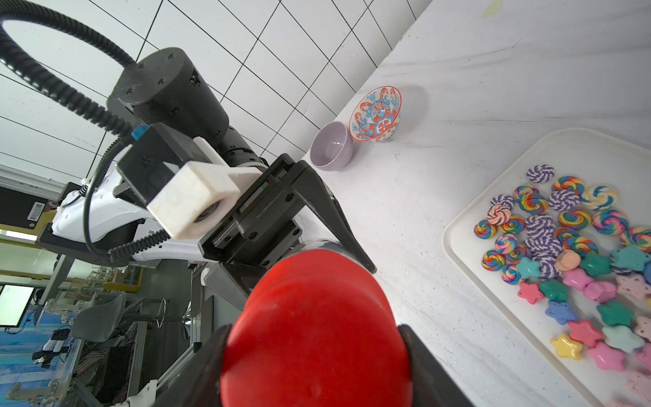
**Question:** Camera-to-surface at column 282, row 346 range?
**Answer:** 7.1 cm

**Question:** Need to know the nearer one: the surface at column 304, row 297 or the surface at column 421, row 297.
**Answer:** the surface at column 304, row 297

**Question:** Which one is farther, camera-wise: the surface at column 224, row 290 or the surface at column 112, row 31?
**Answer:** the surface at column 112, row 31

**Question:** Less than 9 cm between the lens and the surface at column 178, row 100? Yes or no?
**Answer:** no

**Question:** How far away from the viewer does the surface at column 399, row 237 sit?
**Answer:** 43.5 cm

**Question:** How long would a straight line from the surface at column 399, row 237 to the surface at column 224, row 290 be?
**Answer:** 33.7 cm

